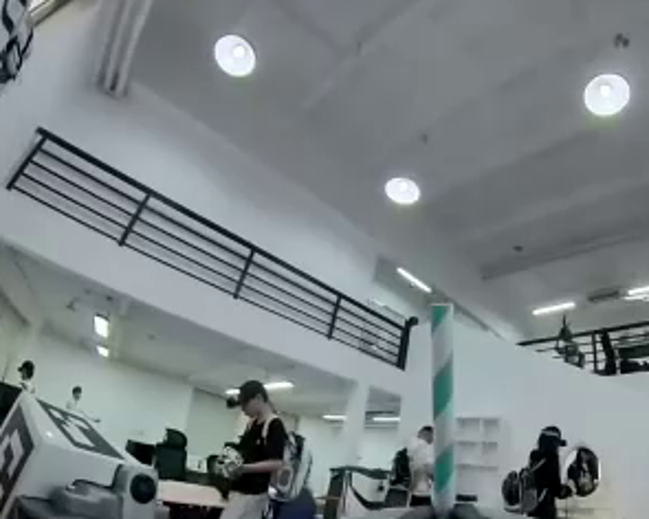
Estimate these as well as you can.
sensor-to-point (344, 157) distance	6.01 metres
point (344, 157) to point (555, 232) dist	4.33 metres
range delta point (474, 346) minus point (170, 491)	2.42 metres
